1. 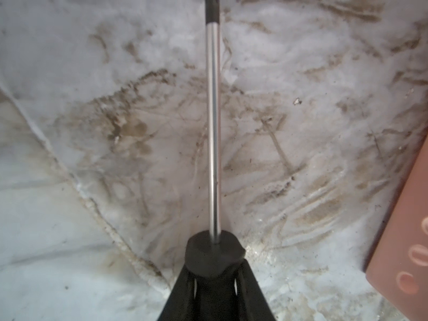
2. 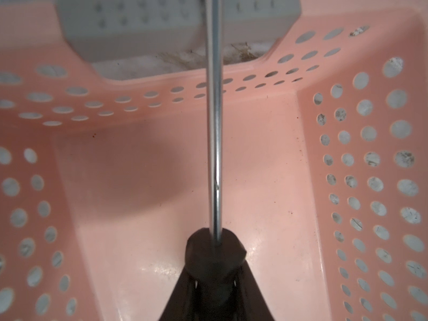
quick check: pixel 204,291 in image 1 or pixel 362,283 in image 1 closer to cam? pixel 204,291 in image 1
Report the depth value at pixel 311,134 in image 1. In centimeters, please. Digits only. 9.4
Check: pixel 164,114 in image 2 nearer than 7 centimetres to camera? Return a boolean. False
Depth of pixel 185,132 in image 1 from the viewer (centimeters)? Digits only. 8.7
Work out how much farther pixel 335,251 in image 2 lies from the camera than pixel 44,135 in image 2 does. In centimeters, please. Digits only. 3.4
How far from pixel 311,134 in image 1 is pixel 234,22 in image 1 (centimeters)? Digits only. 6.3
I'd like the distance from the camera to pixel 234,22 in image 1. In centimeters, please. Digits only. 8.2
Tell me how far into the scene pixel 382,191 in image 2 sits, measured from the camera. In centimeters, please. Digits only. 10.5
